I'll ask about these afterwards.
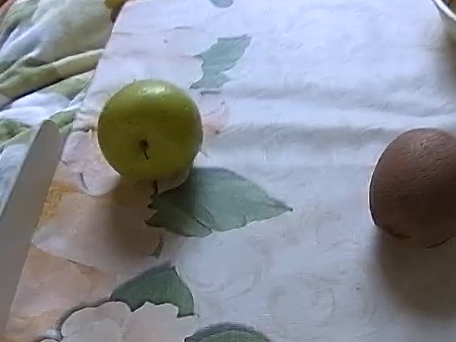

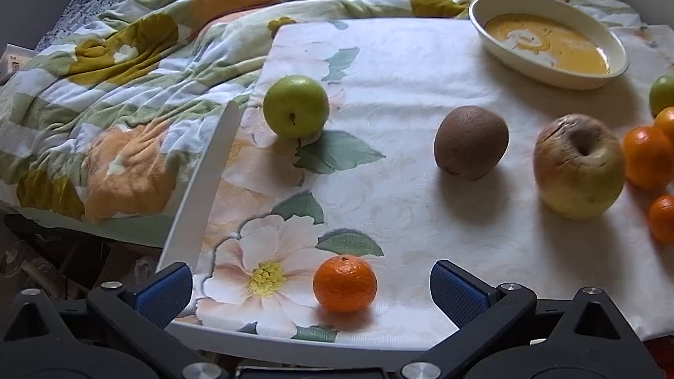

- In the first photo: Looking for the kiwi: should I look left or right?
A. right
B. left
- A. right
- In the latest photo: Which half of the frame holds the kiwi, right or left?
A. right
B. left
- A. right
